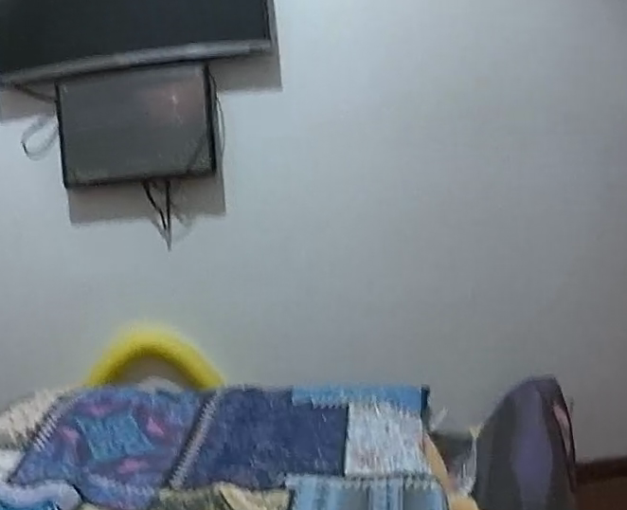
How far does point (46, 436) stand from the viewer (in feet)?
2.193

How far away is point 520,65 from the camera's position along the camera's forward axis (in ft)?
5.103

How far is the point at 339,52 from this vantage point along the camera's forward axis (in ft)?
4.930

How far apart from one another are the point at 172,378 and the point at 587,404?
1286mm

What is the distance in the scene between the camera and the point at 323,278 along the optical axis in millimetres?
1554

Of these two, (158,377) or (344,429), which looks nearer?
(344,429)

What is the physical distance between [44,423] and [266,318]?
885 mm

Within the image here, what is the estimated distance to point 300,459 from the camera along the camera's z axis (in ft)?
2.218

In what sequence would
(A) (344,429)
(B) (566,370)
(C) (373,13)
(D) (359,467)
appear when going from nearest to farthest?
(D) (359,467) < (A) (344,429) < (C) (373,13) < (B) (566,370)

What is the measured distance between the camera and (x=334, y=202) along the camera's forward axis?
1537mm

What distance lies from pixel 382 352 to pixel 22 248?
1.023m

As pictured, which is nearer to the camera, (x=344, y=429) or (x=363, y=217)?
(x=344, y=429)

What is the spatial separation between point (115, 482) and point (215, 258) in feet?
3.045

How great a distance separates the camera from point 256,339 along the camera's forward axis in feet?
5.089

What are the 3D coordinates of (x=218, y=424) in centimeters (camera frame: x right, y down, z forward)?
(-12.9, 23.1, 77.0)

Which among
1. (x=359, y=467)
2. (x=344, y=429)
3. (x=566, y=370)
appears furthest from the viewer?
(x=566, y=370)

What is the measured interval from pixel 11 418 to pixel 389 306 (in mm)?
1075

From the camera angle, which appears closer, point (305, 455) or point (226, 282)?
point (305, 455)

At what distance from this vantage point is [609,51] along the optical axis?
5.190 ft

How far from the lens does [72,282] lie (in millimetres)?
1481

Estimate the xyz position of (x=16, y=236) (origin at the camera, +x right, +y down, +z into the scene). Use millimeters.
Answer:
(-791, -78, 1449)

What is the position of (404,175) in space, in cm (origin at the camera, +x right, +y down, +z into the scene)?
(24.6, -21.6, 155.1)

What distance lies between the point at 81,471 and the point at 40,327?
0.988 meters
